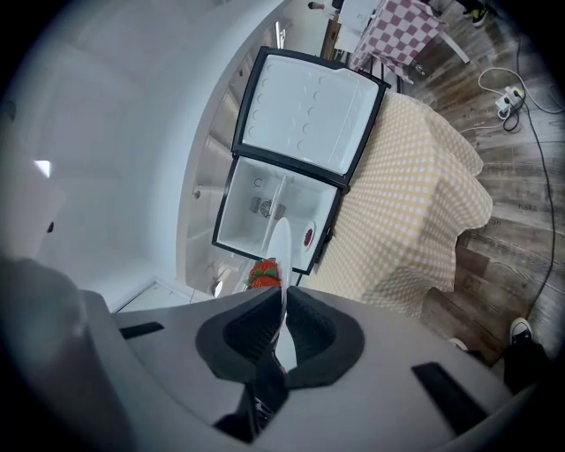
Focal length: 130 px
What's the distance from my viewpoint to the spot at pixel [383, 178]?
The depth is 12.0 in.

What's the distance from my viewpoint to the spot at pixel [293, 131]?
The depth is 15.7 in.

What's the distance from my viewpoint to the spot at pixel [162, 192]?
The depth is 50.9 in.

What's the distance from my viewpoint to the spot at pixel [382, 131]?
The depth is 12.7 in.

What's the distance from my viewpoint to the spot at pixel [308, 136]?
The depth is 15.8 in.

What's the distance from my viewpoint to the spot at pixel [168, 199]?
The depth is 51.3 in.

